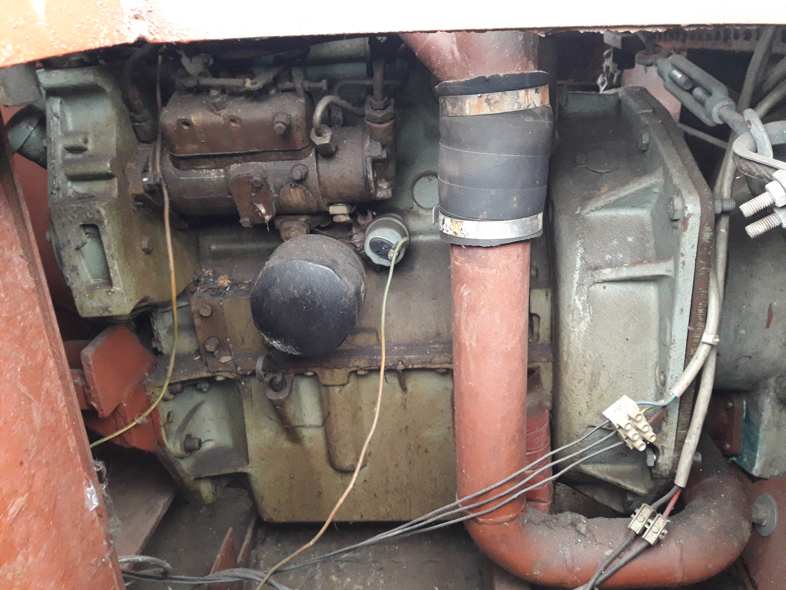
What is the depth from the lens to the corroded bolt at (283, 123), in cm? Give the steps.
Edges: (281, 111), (281, 135)
Real size parallel to the image plane ≈ 2.0 cm
Apparent size = 135 - 111 = 24 px
Focal length ≈ 640 px
Distance from the camera = focal length · real size / apparent size = 640 · 2.0 / 24 = 53.3 cm
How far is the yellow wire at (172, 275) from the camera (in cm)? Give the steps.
Edges: (160, 54), (92, 446)
Real size parallel to the image plane ≈ 37.7 cm
Apparent size = √((160 - 92)² + (446 - 54)²) = 398 px
Distance from the camera = focal length · real size / apparent size = 640 · 37.7 / 398 = 60.6 cm
